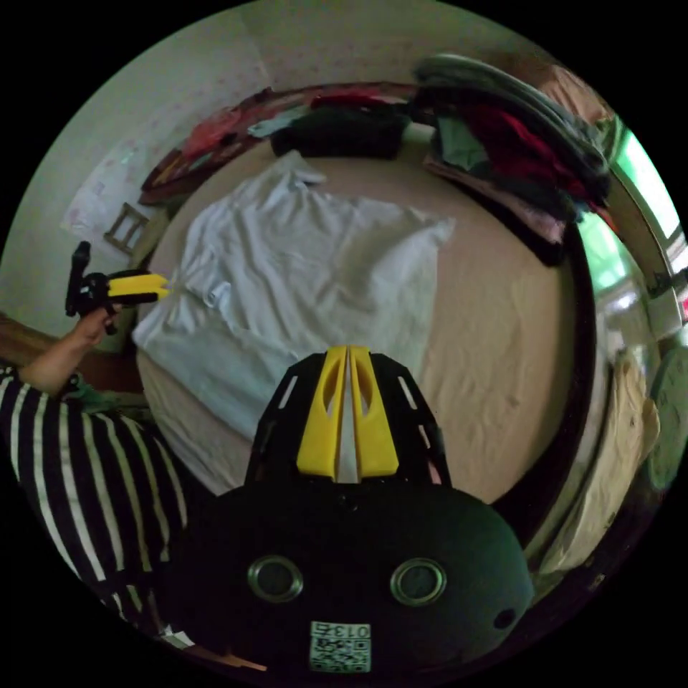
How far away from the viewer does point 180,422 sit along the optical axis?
0.880 ft

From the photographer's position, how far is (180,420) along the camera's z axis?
10.58 inches

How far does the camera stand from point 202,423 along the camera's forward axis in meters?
0.26

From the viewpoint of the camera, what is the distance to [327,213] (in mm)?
295

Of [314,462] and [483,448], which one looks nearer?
[314,462]

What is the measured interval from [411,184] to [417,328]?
0.29 meters

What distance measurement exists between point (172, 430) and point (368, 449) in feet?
1.32

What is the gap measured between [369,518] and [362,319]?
220 mm

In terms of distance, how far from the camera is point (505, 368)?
0.689 feet

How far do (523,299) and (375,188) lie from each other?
0.31 meters

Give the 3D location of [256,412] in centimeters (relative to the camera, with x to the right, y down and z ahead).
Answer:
(-12.0, 8.4, 24.8)

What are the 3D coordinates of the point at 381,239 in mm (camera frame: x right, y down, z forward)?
(54, -163, 270)

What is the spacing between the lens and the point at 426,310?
239mm

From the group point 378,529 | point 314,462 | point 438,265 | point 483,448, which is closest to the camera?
point 378,529

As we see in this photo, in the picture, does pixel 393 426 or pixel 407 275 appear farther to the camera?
pixel 407 275

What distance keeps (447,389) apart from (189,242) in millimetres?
555

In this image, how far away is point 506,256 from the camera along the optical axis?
9.27 inches

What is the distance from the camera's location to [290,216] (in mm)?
302

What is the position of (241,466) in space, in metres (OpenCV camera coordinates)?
(-0.151, 0.169, 0.239)

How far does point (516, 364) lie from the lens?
8.18 inches

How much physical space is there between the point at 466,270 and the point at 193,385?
0.46 m

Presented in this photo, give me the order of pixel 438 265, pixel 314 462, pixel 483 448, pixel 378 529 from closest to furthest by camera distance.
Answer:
pixel 378 529 < pixel 314 462 < pixel 483 448 < pixel 438 265

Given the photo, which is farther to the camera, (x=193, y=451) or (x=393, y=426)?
(x=193, y=451)
